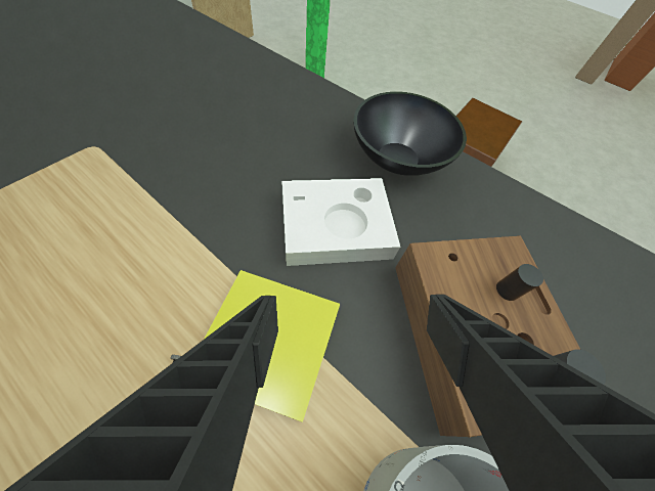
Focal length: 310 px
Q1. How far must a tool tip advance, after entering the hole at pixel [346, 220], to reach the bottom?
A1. 12 millimeters

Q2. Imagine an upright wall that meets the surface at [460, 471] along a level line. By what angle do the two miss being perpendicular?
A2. 86°

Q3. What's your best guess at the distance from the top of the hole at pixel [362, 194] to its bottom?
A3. 19 millimeters

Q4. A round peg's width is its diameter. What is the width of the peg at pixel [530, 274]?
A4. 21 millimeters

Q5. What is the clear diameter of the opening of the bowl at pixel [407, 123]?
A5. 136 millimeters

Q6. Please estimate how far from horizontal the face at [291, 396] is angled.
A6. 0°

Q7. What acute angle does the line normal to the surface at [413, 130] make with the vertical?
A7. 44°

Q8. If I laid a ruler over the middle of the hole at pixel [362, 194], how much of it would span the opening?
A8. 22 millimeters

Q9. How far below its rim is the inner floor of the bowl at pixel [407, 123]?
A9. 51 millimeters

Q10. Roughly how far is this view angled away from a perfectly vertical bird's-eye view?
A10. 31°

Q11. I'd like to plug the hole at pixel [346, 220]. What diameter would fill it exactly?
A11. 48 millimeters

